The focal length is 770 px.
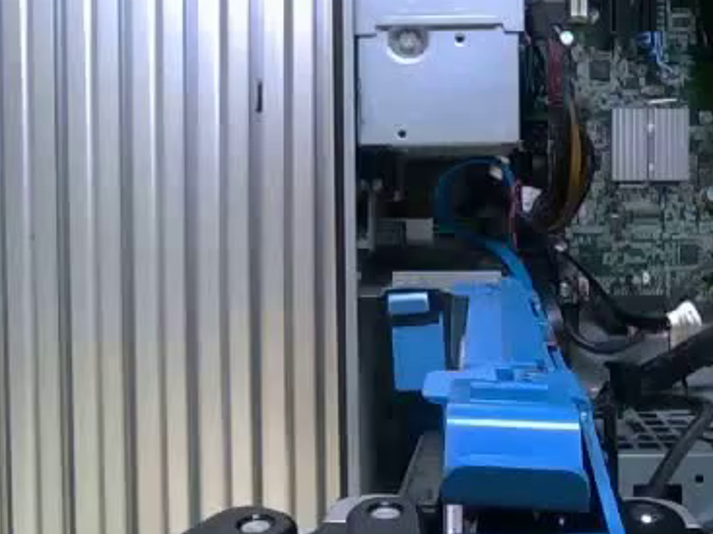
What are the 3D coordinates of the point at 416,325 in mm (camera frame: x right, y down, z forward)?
(25, 23, 310)

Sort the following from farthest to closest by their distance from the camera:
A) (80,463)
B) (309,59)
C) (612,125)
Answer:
(80,463) → (309,59) → (612,125)

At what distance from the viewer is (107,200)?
481mm

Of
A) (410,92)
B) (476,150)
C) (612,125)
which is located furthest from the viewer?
(612,125)

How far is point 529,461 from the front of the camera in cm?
10.4

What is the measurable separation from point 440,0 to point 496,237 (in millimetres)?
121

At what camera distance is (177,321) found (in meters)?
0.482

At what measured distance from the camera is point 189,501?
19.31 inches

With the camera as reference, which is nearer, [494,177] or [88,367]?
[494,177]

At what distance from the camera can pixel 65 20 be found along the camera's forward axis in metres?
0.478

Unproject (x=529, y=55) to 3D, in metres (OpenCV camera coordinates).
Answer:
(0.086, -0.106, 0.373)

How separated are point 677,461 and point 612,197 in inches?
8.01

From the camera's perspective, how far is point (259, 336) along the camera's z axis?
1.568 feet

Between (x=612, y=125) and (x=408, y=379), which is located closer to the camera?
(x=408, y=379)

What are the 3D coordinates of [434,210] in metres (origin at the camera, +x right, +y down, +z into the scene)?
(0.038, -0.028, 0.374)

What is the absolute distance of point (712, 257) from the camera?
42.2cm

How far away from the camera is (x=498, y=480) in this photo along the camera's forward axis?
0.343 ft

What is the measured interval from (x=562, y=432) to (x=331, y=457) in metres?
0.388

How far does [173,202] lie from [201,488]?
6.91 inches

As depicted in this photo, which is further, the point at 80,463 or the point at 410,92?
the point at 80,463

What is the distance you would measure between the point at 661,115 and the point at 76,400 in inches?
15.26

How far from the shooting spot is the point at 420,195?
0.382 meters

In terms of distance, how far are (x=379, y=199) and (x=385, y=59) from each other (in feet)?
0.215
